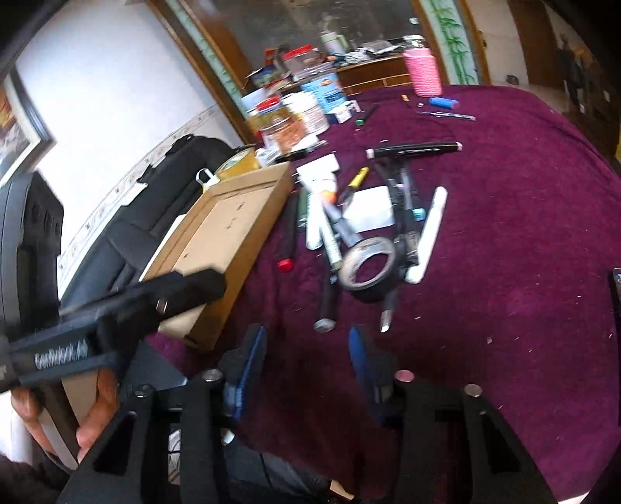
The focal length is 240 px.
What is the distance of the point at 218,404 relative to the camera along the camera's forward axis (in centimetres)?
6.7

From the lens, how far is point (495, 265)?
0.527 ft

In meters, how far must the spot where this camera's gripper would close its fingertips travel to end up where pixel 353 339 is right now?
0.028

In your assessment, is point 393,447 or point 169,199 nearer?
point 393,447

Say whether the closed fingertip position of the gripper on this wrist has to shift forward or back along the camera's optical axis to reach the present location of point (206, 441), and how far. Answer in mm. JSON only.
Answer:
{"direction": "back", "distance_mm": 82}

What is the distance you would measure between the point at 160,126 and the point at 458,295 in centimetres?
191.5

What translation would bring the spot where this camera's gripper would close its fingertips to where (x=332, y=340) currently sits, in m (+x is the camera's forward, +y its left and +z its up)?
(0.062, -0.020, -0.024)

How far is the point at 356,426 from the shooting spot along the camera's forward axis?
138 millimetres

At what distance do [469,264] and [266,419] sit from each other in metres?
0.218

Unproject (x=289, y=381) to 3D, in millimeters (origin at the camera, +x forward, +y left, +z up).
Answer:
(182, 14, -95)

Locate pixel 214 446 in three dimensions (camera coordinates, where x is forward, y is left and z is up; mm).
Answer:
(47, 25, -49)

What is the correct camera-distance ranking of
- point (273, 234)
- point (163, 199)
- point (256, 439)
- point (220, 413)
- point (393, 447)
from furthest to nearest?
1. point (163, 199)
2. point (273, 234)
3. point (256, 439)
4. point (393, 447)
5. point (220, 413)

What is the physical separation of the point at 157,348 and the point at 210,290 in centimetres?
25.3

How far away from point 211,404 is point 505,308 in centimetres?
20.1

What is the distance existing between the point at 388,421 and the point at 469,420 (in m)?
0.028

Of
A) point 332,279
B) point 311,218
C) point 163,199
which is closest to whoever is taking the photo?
point 332,279

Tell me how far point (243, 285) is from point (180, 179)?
131.3 centimetres

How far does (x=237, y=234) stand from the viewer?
1.135 feet

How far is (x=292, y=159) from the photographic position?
46.2 centimetres

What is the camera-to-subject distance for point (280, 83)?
1.182m

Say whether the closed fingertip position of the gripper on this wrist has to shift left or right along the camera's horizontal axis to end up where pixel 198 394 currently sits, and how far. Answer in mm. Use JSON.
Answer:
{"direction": "left", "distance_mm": 37}

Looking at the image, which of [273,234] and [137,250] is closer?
[273,234]

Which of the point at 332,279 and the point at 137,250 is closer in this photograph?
the point at 332,279

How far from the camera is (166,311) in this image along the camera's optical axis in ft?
0.312

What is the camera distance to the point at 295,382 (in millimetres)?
179

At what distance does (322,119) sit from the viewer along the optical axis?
501 millimetres

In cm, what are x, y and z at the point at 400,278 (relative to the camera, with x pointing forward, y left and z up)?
(19.2, -8.0, -0.9)
